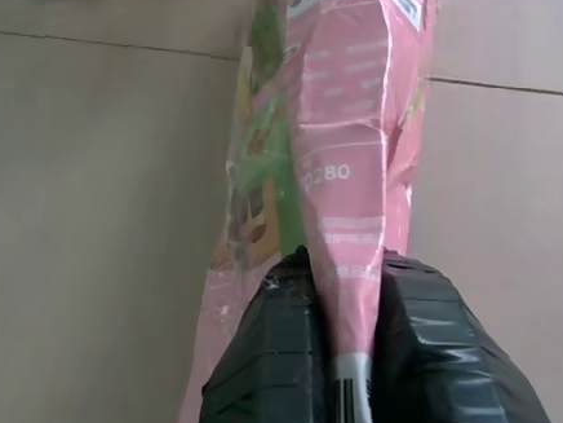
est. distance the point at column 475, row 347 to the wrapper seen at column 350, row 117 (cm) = 4.7
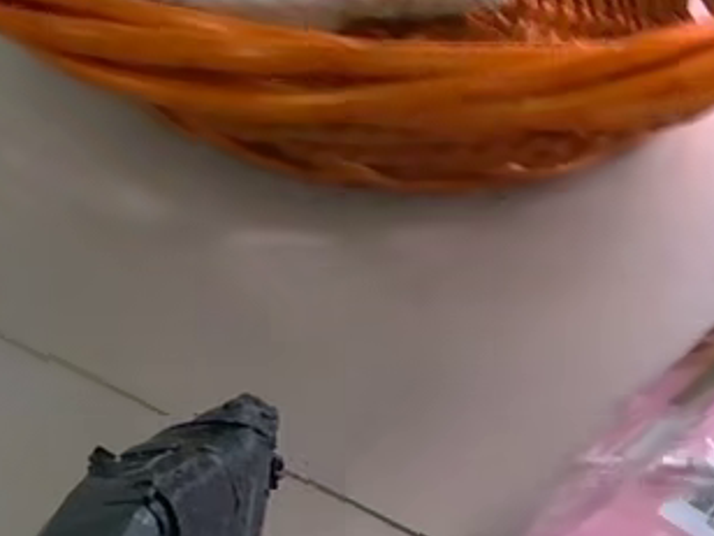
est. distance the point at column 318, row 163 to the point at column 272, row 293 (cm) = 3.2
